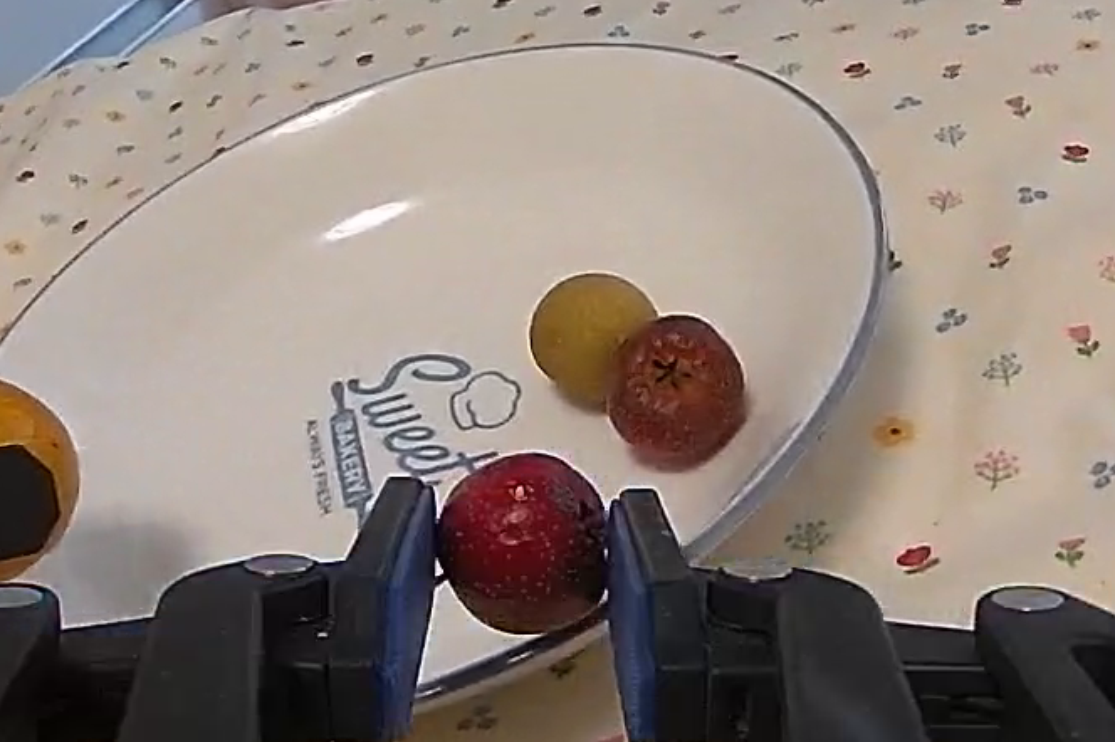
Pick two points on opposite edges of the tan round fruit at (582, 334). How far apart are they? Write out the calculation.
True size: about 2.5 cm
Opposite edges: (555, 383), (617, 275)
Size in pixels = sqrt((617 - 555)^2 + (383 - 275)^2) = 125 px
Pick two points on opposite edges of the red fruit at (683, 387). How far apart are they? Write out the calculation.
True size: about 2.5 cm
Opposite edges: (623, 436), (730, 350)
Size in pixels = sqrt((730 - 623)^2 + (436 - 350)^2) = 137 px
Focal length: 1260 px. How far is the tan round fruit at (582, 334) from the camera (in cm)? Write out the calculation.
Depth = focal length * true size / size in pixels = 1260 * 2.5 / 125 = 25.2 cm
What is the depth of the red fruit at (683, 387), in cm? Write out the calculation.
Depth = focal length * true size / size in pixels = 1260 * 2.5 / 137 = 23.0 cm
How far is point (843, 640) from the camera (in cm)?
8.5
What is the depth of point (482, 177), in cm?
31.8
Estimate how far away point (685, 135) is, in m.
0.288
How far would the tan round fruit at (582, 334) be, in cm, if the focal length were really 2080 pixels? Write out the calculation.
Depth = focal length * true size / size in pixels = 2080 * 2.5 / 125 = 41.6 cm
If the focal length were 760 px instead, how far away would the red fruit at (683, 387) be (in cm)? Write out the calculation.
Depth = focal length * true size / size in pixels = 760 * 2.5 / 137 = 13.9 cm
